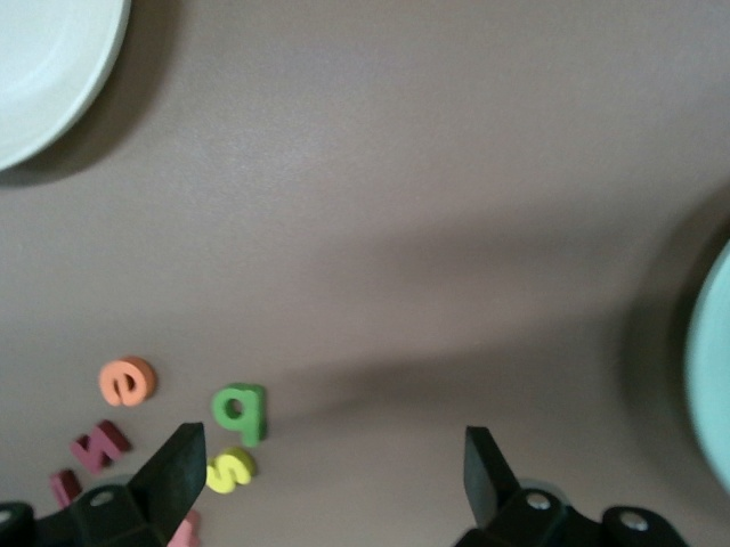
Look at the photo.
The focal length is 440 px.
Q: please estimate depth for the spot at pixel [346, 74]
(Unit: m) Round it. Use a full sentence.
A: Along the camera's viewing axis, the spot at pixel [346, 74] is 0.20 metres out.
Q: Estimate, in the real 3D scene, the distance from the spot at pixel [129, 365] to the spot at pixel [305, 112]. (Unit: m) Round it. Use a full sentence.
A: Between the spot at pixel [129, 365] and the spot at pixel [305, 112], the distance is 0.16 metres.
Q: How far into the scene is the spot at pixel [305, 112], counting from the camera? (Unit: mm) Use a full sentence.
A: The distance from the camera to the spot at pixel [305, 112] is 208 millimetres.
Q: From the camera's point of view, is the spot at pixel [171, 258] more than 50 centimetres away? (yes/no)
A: no
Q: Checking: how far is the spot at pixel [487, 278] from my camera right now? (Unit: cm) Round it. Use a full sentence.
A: From the viewpoint of this photo, the spot at pixel [487, 278] is 21 centimetres away.
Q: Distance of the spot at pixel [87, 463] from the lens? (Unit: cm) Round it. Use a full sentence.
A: The range from the camera to the spot at pixel [87, 463] is 24 centimetres.
